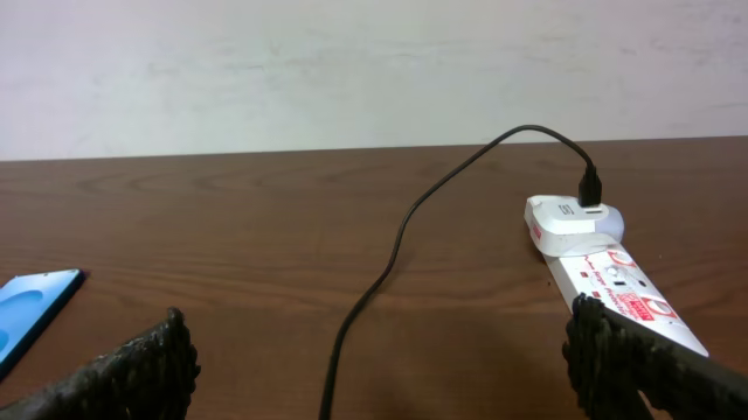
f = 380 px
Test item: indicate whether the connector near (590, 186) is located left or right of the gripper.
I'm going with right.

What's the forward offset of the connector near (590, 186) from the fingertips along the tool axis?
The connector near (590, 186): 22.7 centimeters.

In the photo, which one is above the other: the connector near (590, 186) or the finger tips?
In the photo, the connector near (590, 186) is above the finger tips.

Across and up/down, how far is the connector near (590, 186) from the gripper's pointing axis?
Shift 18.4 centimeters to the right and 4.4 centimeters down.

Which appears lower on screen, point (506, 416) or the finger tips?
Point (506, 416) is lower in the image.

